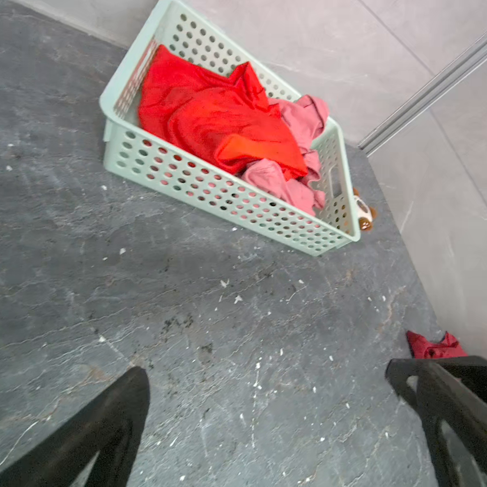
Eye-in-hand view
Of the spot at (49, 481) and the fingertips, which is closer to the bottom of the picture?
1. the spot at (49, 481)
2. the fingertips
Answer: 1
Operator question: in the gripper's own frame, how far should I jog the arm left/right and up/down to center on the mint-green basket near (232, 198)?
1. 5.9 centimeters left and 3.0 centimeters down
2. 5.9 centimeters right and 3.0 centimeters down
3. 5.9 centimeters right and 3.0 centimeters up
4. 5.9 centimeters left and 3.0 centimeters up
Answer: 1
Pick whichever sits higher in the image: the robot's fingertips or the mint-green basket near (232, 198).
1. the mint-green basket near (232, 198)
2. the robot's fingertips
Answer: 1
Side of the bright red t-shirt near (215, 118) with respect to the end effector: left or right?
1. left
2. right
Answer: 1
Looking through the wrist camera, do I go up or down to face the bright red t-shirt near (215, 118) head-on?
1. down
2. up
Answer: 2
